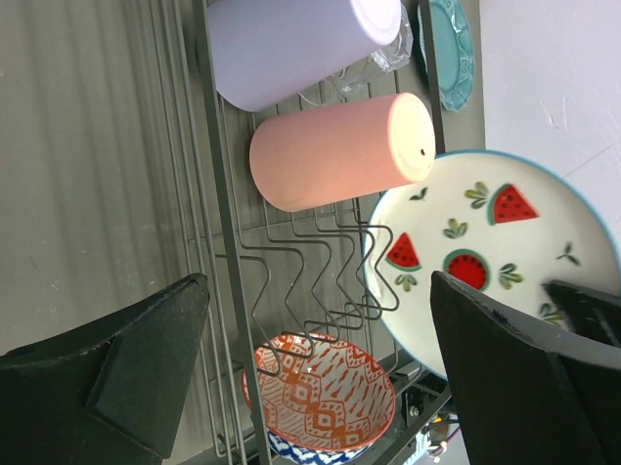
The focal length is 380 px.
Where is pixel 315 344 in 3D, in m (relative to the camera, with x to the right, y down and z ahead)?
(0.004, 0.101, 0.343)

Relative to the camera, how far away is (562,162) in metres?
0.710

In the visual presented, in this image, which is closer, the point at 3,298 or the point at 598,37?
the point at 3,298

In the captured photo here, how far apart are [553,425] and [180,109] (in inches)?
11.84

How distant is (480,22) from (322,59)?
720 mm

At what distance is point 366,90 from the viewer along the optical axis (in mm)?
474

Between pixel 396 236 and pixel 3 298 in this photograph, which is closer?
pixel 3 298

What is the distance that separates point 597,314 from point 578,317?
13 mm

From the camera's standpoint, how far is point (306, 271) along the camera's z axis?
0.395 metres

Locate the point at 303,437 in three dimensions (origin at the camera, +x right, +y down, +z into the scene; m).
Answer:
(-0.005, 0.153, 0.283)

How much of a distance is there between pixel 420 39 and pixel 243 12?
15.09 inches

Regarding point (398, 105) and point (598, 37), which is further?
point (598, 37)

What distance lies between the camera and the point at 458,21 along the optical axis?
0.650 m

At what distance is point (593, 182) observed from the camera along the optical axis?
2.231 ft

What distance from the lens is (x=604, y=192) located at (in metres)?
0.670

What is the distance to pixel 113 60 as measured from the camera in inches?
10.28

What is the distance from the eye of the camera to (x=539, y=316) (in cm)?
29.1

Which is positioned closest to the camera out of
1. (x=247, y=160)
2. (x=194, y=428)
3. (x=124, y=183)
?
(x=124, y=183)

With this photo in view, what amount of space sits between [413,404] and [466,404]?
1.524 ft

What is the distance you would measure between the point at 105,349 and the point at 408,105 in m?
0.230

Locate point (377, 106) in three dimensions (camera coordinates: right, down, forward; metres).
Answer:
(0.045, -0.084, 0.255)

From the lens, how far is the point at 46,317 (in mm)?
232

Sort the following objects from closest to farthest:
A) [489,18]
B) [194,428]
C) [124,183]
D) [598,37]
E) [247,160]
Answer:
[124,183], [194,428], [247,160], [598,37], [489,18]
